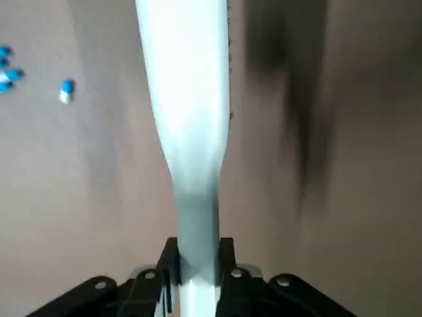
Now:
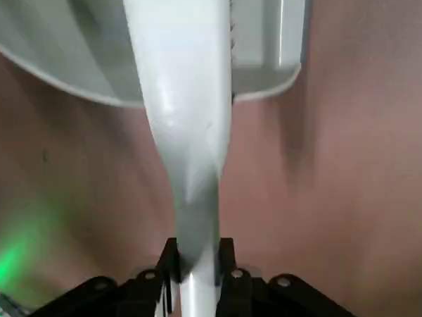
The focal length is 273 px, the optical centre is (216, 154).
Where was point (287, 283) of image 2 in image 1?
on the gripper
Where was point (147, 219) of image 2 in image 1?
out of view
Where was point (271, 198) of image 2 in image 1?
[12, 273]
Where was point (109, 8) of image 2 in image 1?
out of view
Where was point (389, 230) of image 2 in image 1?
hidden
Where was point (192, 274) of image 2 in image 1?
moved
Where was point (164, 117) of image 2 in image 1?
moved
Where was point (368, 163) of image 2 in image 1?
[76, 247]
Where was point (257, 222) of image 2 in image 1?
[7, 295]
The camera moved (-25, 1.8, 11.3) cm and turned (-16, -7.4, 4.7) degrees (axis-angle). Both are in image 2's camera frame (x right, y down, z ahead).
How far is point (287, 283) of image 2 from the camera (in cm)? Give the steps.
Same point in image 1: it moves with the camera, so can't triangulate
Estimated depth ≈ 9.9 cm
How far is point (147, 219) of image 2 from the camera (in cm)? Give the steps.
Same point in image 1: out of view, so can't triangulate
Estimated depth ≈ 31.5 cm
